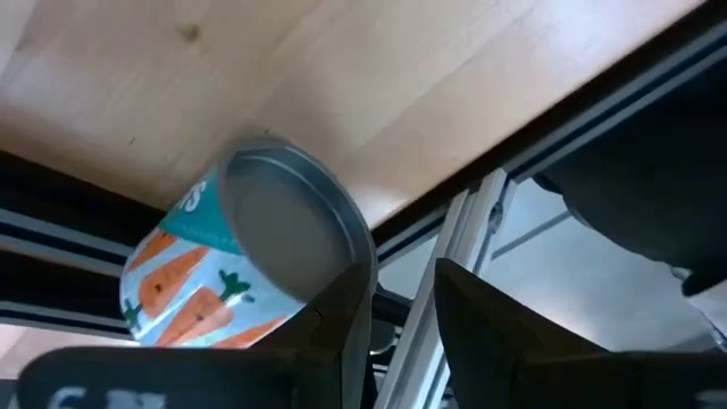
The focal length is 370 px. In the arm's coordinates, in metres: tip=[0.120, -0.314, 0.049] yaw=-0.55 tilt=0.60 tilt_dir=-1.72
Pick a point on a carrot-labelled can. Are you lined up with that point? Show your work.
Carrot-labelled can: pixel (237, 267)
Spot straight below the gripper: (349, 130)
Error right in the picture ≈ -0.047 m
Error up in the picture ≈ 0.003 m
Picture right, in the arm's axes = (cos(yaw), sin(yaw)) = (cos(-0.55), sin(-0.55)) = (0.853, -0.523)
Picture up, in the arm's axes = (-sin(yaw), cos(yaw)) = (0.523, 0.853)
Move = error right × picture right + error up × picture up = -0.047 × (0.853, -0.523) + 0.003 × (0.523, 0.853) = (-0.039, 0.027) m
Goal = tip + move = (0.120, -0.314) + (-0.039, 0.027) = (0.081, -0.287) m
Distance to move = √((-0.039)² + 0.027²) = 0.047 m
Lined up (within 0.02 m)? 0.047 ≥ 0.02, so no
